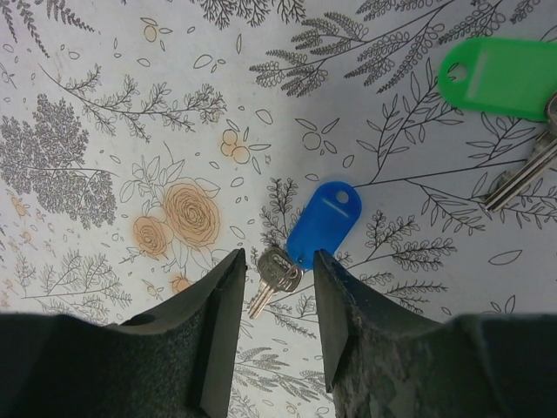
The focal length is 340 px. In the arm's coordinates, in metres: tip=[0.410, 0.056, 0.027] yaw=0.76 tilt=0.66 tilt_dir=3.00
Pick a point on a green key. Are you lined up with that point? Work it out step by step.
Green key: at (509, 80)
Going straight down, the gripper lands at: (294, 241)
Gap right in the image ~ 0.074 m
Gap up in the image ~ 0.072 m
Image right, in the arm's axes = (cos(yaw), sin(yaw)) = (cos(0.76), sin(0.76)) = (0.725, 0.689)
Image up, in the arm's axes = (-sin(yaw), cos(yaw)) = (-0.689, 0.725)
Move = gap right * image right + gap up * image up = 0.074 * (0.725, 0.689) + 0.072 * (-0.689, 0.725) = (0.004, 0.103) m
Target = tip + move = (0.410, 0.056) + (0.004, 0.103) = (0.414, 0.159) m
Distance to move = sqrt(0.004**2 + 0.103**2) = 0.103 m
Lined up (within 0.02 m)? 0.103 >= 0.02, so no
